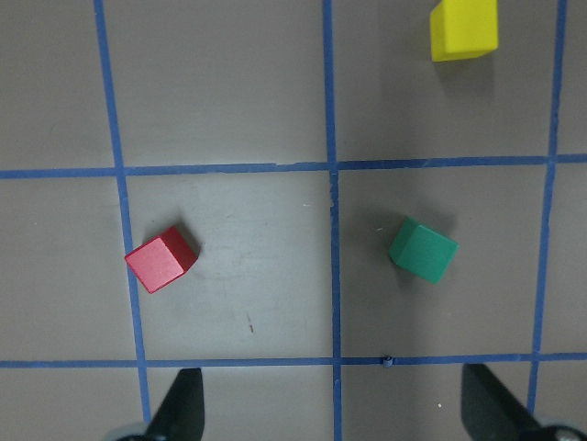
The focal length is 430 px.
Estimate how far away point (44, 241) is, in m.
0.494
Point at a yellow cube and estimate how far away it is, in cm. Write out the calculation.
Pixel: (463, 25)
Edges: (430, 30), (497, 30)
Apparent size = 497 - 430 = 67 px
Physical size ≈ 6.4 cm
Depth = focal length · physical size / apparent size = 430 · 6.4 / 67 = 41.1 cm
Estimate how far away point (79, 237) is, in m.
0.493
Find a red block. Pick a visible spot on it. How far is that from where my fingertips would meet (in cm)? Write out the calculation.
Where the fingertips would meet: at (329, 375), depth ≈ 16.0 cm
Red block: at (166, 257), depth ≈ 44.4 cm
Ahead = object depth - fingertip depth = 44.4 - 16.0 = 28.4 cm
Right of the fingertips ≈ -14.8 cm
Down from the fingertips ≈ -2.1 cm
Distance = √(ahead² + right² + down²) = √(28.4² + (-14.8)² + (-2.1)²) = 32.1 cm
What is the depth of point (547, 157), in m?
0.467
